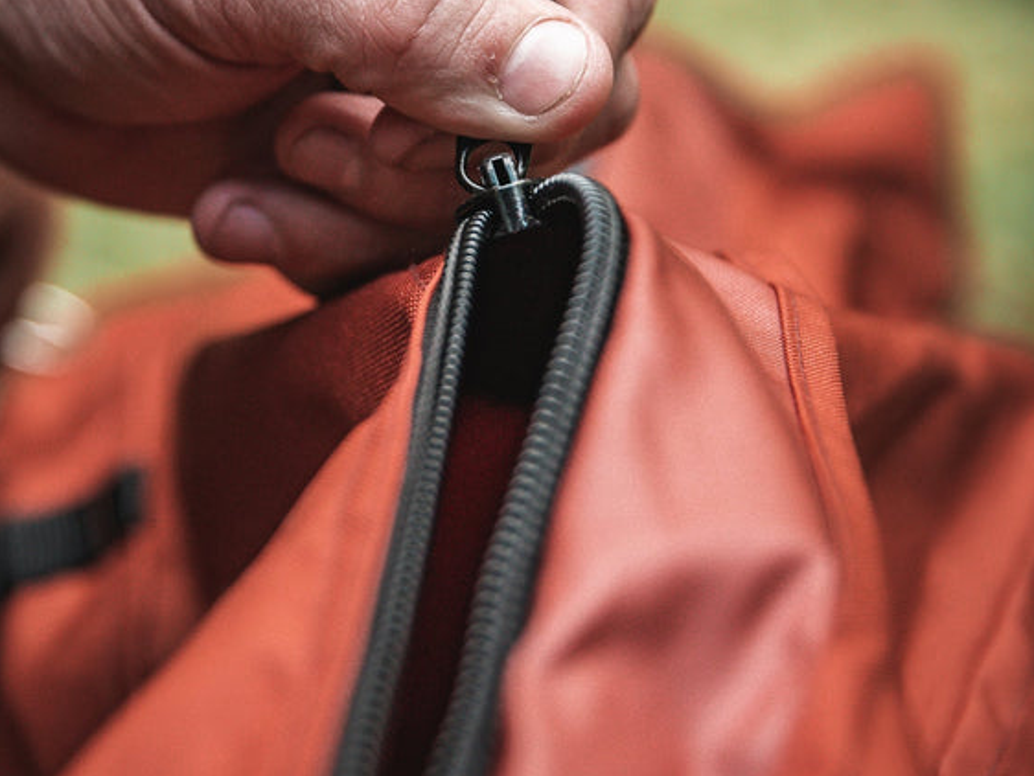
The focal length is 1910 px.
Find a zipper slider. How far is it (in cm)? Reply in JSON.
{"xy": [497, 181], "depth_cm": 32.8}
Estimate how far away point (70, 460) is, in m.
0.470
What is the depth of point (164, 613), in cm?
37.1
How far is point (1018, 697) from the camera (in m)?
0.332
